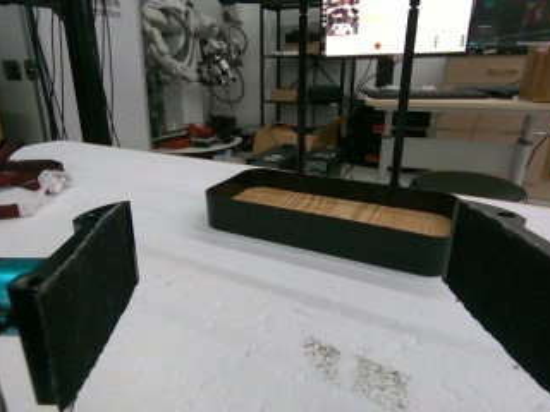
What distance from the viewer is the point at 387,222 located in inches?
12.49

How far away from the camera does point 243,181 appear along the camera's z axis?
38.0 centimetres

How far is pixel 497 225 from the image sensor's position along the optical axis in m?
0.082

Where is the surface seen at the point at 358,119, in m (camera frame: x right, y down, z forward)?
(0.636, -0.669, 2.918)

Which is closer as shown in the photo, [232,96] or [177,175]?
[177,175]

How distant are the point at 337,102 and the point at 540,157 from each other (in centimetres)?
140.0

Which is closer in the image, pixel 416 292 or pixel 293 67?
pixel 416 292

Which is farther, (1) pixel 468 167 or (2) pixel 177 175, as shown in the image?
(1) pixel 468 167

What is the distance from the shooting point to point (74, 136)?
1463mm

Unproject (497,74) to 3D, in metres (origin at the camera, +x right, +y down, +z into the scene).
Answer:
(1.239, -0.736, 2.152)

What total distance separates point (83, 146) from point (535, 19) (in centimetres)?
170.6

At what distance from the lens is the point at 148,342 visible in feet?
0.623

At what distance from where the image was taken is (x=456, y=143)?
1.799 metres

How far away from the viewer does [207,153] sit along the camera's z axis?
304.6cm

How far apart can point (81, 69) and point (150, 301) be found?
1.385 metres

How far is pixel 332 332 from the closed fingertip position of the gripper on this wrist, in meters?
0.112

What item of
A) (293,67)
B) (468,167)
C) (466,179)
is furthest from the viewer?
(293,67)

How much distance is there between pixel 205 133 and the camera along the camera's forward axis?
3.098 meters

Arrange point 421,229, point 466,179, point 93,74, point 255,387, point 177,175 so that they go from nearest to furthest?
point 255,387, point 421,229, point 177,175, point 466,179, point 93,74

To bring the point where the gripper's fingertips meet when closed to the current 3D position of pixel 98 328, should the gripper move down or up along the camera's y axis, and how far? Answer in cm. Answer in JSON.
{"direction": "down", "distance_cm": 1.9}

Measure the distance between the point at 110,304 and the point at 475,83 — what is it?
2.545m

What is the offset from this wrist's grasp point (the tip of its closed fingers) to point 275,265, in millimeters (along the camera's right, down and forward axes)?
(-1, 36, 152)

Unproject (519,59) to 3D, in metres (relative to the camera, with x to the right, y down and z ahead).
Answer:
(1.317, -0.794, 2.085)

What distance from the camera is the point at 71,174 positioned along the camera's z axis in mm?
472

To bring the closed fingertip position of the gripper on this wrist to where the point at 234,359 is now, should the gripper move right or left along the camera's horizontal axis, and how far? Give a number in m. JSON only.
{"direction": "left", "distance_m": 0.021}

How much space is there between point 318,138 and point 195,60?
132.0 centimetres

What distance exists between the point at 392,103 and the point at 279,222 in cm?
123.5
